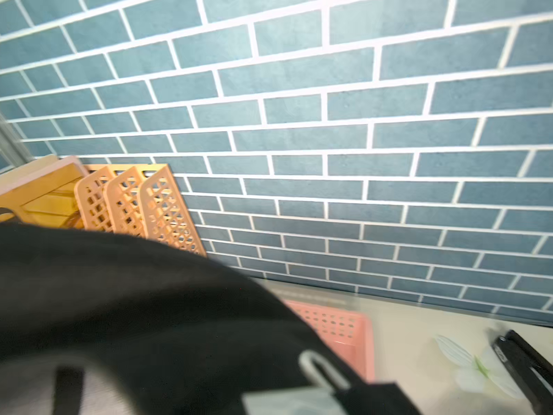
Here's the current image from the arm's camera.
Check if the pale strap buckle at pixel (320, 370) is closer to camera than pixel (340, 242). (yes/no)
yes

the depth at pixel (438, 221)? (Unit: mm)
approximately 373 mm

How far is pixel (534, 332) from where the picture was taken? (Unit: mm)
approximately 400 mm

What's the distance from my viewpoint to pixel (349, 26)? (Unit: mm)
approximately 276 mm

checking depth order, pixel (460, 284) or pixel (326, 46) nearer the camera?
pixel (326, 46)

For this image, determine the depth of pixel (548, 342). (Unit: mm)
approximately 386 mm

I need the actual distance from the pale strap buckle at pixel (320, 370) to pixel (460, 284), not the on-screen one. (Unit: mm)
approximately 480 mm

